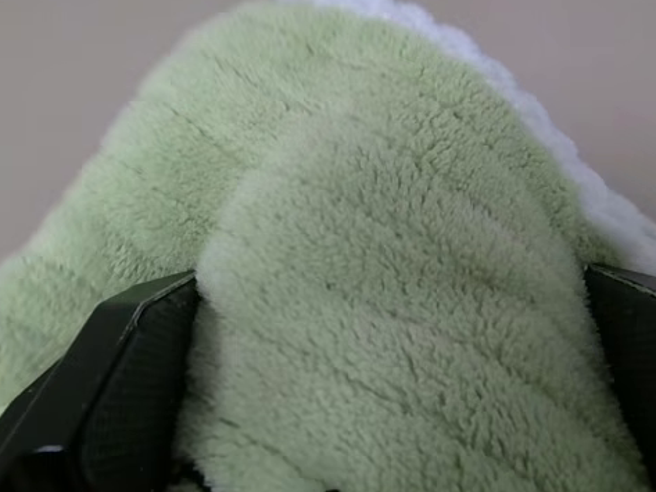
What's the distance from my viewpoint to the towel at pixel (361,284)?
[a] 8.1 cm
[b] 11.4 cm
[a]
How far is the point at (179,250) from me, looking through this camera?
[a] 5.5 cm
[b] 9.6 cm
[b]
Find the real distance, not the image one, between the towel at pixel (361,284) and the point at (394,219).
1.2 cm.
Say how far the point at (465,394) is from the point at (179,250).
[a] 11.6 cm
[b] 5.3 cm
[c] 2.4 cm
[b]
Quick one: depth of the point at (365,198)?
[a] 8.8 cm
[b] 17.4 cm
[a]
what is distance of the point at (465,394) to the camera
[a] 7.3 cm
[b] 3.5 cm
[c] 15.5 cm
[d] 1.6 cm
[a]
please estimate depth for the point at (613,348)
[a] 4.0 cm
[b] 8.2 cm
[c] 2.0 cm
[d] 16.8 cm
[b]
